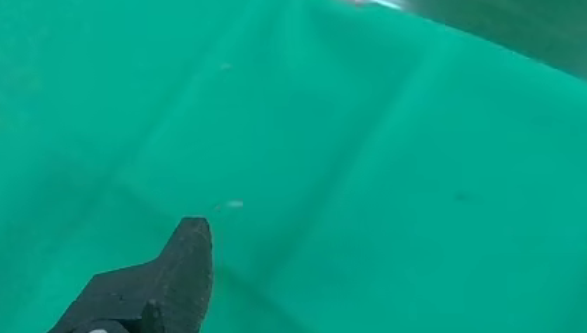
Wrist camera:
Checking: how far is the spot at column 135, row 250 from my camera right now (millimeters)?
699
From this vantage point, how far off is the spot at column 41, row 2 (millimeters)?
934
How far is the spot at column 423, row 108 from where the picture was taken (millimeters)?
574
